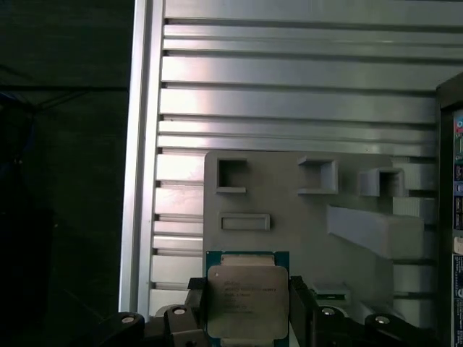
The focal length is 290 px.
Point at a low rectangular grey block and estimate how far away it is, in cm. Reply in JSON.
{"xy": [393, 236], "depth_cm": 18.9}
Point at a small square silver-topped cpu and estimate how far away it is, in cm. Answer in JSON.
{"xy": [248, 305], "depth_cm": 14.9}
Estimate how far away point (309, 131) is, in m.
0.341
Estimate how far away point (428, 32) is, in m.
0.343
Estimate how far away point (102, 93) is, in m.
1.206
